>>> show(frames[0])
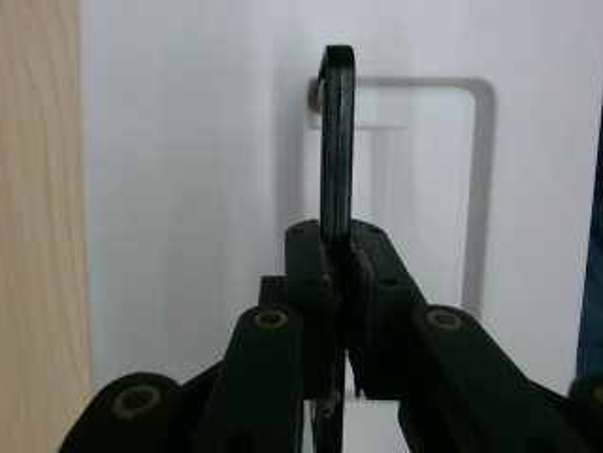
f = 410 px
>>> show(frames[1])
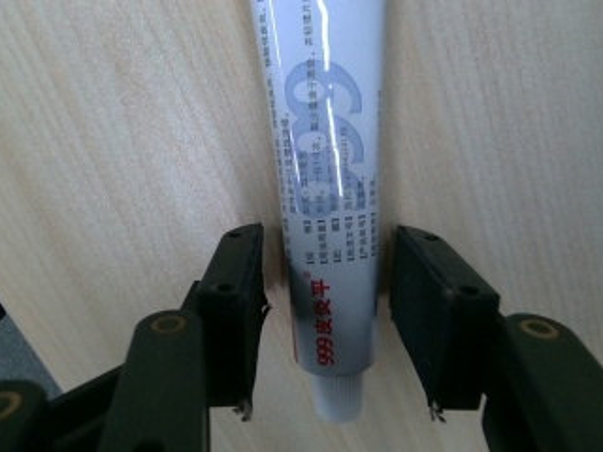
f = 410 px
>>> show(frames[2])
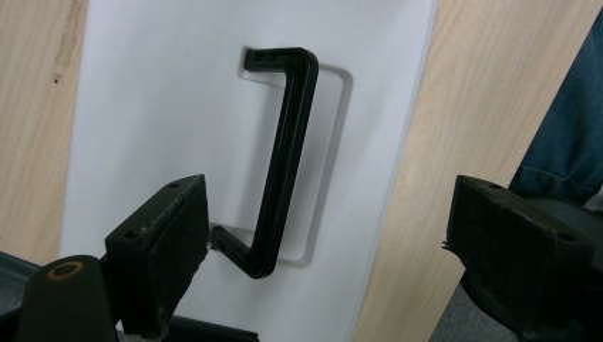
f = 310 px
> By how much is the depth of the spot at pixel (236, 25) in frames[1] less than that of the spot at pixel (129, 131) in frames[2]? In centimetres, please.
7.1 cm
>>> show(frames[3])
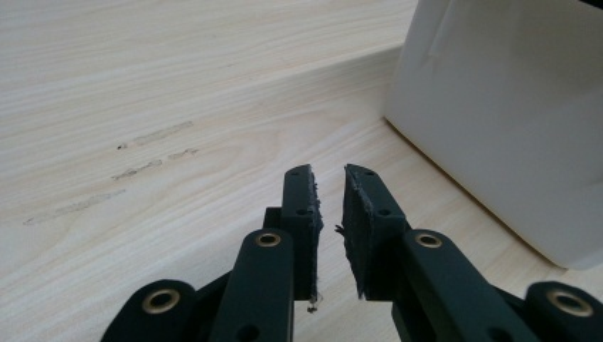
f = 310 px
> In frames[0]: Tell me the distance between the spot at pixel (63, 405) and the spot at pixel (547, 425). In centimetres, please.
37.2 cm
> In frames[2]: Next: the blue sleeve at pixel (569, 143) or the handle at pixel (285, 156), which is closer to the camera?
the handle
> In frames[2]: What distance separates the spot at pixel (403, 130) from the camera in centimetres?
17.1 cm
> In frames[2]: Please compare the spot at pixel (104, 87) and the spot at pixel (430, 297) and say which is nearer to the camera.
the spot at pixel (104, 87)
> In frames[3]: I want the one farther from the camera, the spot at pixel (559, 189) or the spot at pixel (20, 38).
the spot at pixel (20, 38)
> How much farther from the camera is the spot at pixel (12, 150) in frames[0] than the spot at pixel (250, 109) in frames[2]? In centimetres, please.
13.6 cm
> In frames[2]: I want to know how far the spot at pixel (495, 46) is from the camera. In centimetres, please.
18.7 cm
